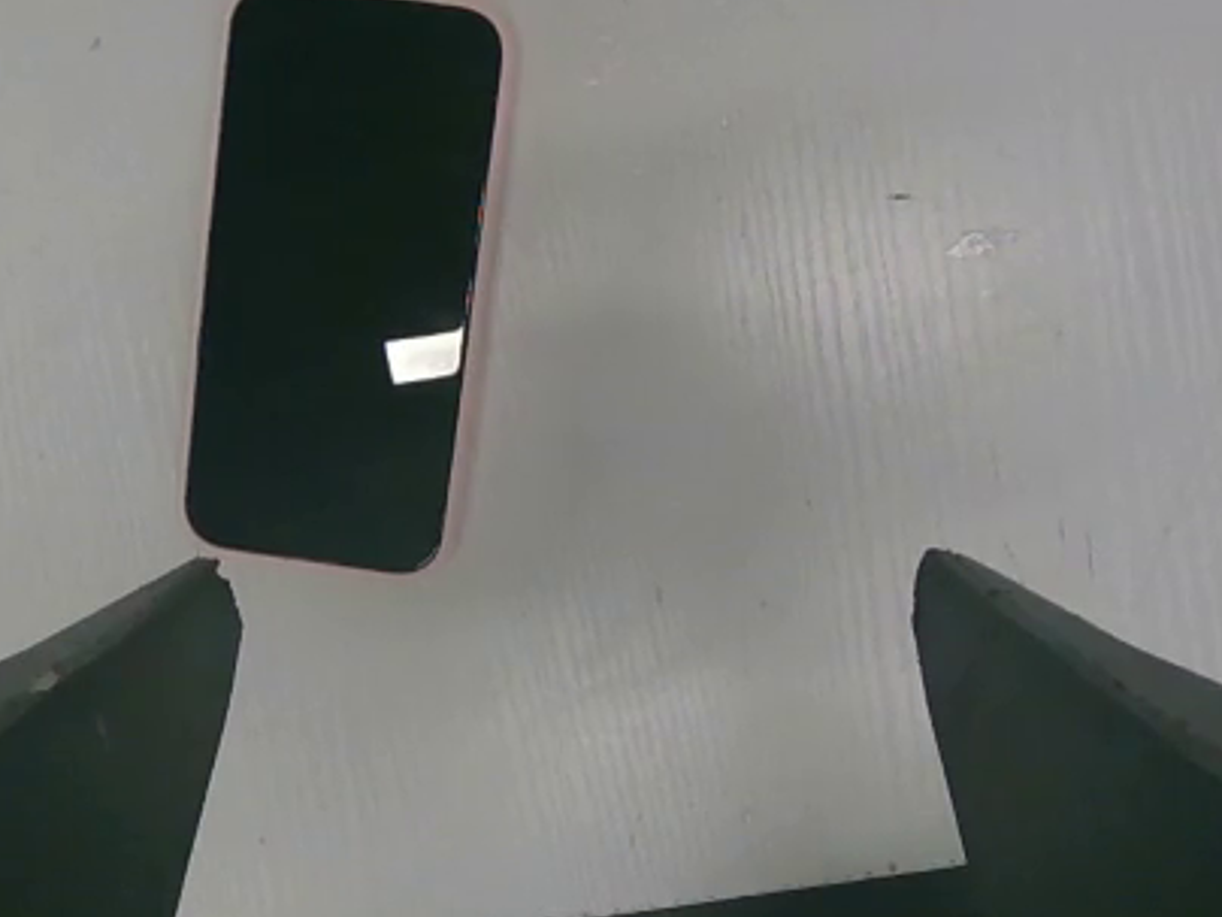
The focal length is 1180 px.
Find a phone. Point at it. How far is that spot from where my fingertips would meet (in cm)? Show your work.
Where the fingertips would meet: pixel (573, 579), depth ≈ 14.9 cm
Phone: pixel (361, 98), depth ≈ 30.2 cm
Ahead = object depth − fingertip depth = 30.2 − 14.9 = 15.3 cm
Right of the fingertips ≈ -5.6 cm
Down from the fingertips ≈ -10.5 cm
Total distance = √(ahead² + right² + down²) = √(15.3² + (-5.6)² + (-10.5)²) = 19.4 cm
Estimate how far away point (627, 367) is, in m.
0.309
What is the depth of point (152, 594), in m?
0.125
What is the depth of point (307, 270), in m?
0.309
